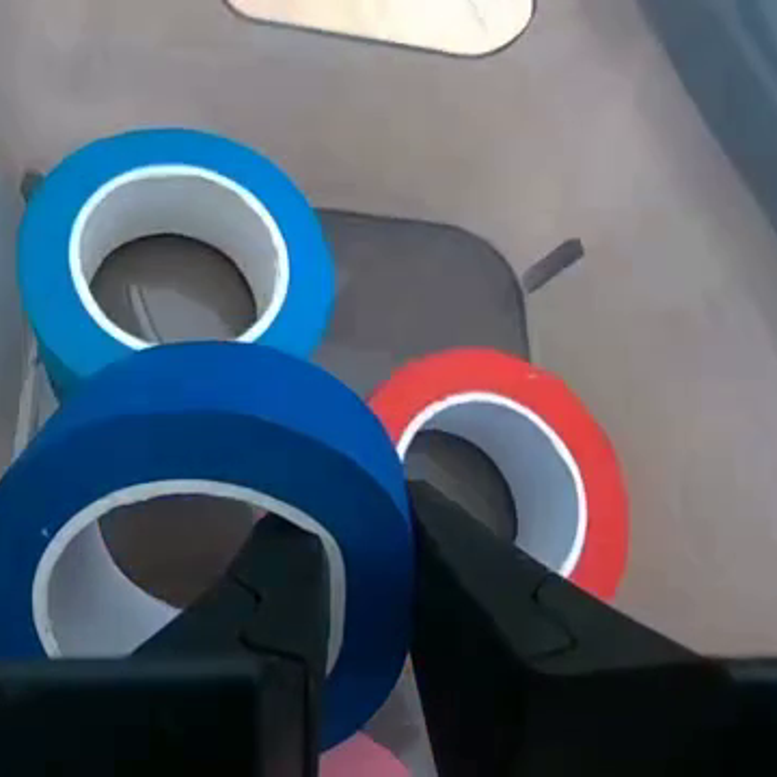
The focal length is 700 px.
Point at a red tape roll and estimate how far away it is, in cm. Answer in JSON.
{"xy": [471, 391], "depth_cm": 14.2}
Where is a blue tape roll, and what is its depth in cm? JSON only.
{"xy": [216, 419], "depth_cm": 8.4}
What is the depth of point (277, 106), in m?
0.191
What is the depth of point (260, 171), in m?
0.145
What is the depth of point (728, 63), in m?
0.224
